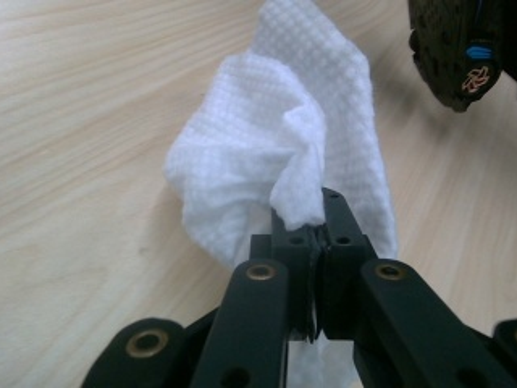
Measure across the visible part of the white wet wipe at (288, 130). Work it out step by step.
Physical size ≈ 6.8 cm
Edges: (179, 136), (373, 127)
Size in pixels = sqrt((373 - 179)^2 + (136 - 127)^2) = 194 px
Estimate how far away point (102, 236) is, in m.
0.129
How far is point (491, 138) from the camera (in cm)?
29.6
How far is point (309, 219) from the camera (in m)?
0.089
